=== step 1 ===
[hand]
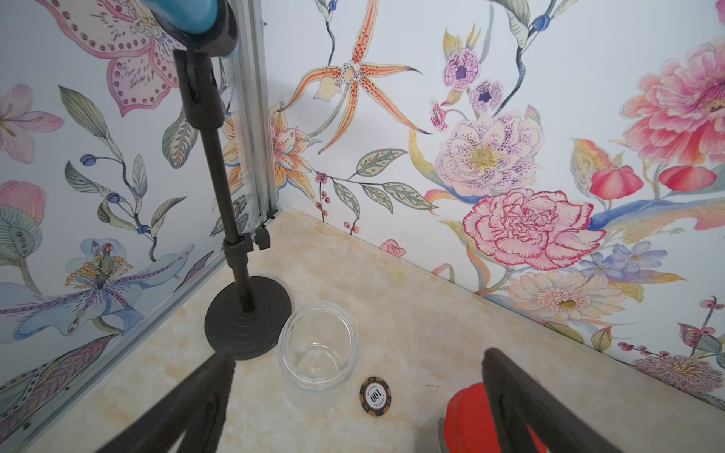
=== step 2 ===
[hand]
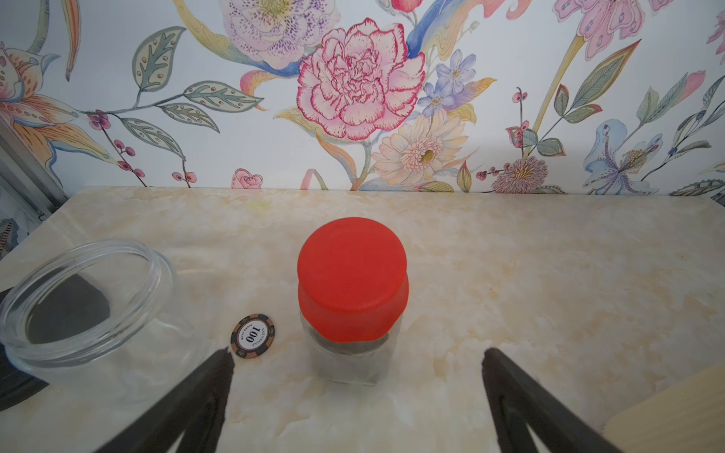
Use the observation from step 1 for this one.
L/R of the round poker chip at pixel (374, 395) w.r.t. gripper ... right
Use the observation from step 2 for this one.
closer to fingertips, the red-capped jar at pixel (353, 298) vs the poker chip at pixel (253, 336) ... the red-capped jar
